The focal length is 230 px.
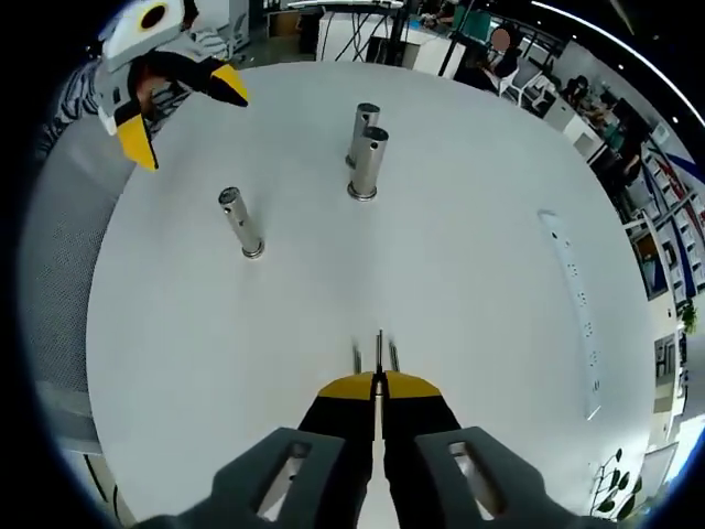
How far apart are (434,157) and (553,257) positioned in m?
0.201

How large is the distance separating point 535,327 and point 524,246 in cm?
9.4

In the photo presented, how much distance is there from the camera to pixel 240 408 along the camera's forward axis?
0.121 metres

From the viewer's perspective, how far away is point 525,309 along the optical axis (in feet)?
0.628

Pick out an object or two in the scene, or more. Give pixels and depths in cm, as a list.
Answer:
- thin cotter pin (378, 351): 15.5 cm

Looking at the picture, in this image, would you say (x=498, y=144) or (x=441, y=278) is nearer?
(x=441, y=278)

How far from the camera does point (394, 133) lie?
0.845ft

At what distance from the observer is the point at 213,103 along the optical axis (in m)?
0.252

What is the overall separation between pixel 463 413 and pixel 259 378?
0.502 feet

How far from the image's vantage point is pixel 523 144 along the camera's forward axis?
13.62 inches

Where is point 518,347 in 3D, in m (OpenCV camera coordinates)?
(0.140, 0.072, 0.174)

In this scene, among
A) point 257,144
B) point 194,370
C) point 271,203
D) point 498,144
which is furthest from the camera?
point 498,144

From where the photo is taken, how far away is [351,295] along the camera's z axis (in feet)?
0.551

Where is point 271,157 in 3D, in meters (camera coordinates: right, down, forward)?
(-0.101, -0.119, 0.210)

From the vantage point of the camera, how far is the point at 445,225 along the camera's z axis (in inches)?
8.25

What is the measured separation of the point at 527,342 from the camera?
178 mm

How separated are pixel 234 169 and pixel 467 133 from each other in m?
0.332

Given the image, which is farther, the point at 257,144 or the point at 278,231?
the point at 257,144
